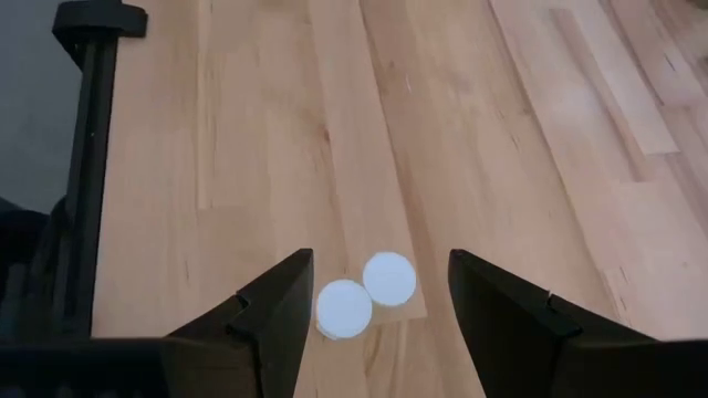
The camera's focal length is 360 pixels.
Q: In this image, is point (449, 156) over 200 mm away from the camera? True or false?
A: true
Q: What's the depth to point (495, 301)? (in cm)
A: 7.9
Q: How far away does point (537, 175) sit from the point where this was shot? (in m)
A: 0.293
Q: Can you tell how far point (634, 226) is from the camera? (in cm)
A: 28.9
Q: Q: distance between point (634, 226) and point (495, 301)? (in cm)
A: 29.0
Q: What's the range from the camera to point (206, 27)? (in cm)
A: 30.1
